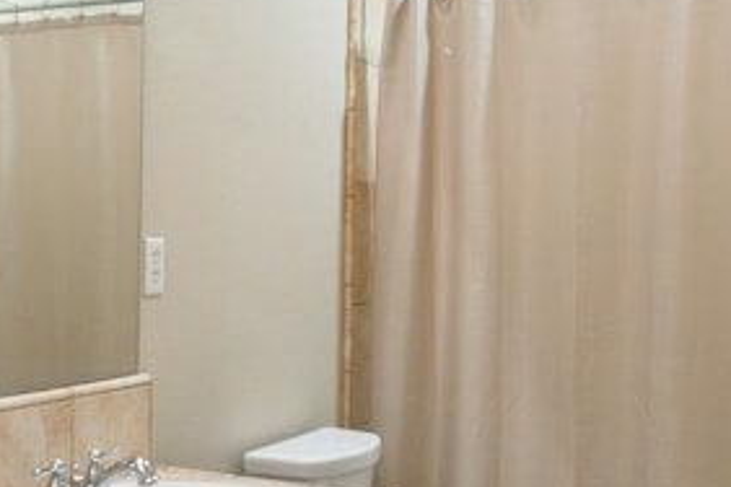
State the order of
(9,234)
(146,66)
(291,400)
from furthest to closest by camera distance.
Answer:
(291,400) > (146,66) > (9,234)

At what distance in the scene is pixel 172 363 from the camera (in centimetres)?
196

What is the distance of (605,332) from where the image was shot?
266 centimetres

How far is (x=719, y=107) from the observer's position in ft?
8.48

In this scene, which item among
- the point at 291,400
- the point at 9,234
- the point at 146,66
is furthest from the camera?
the point at 291,400

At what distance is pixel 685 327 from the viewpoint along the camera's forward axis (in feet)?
8.47

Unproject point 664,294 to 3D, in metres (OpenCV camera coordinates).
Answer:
(0.77, 0.13, 2.60)

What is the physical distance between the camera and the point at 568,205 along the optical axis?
106 inches

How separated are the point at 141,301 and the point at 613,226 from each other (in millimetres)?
1386

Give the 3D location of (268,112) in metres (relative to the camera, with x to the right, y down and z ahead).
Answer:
(-0.25, -0.33, 2.35)

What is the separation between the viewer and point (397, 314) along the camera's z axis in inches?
111

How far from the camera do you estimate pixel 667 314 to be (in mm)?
2595

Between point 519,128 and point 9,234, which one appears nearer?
point 9,234

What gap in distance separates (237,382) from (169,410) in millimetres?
288

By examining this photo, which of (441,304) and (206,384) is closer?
(206,384)

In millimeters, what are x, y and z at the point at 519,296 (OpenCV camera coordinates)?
(424, 150, 2730)

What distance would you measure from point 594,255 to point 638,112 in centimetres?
40

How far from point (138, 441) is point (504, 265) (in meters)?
1.30

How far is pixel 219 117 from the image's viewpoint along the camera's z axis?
2122mm

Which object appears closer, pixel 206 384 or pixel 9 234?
pixel 9 234

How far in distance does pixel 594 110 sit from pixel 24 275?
1.69m

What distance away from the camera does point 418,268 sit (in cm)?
282

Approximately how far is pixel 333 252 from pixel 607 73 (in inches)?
35.1
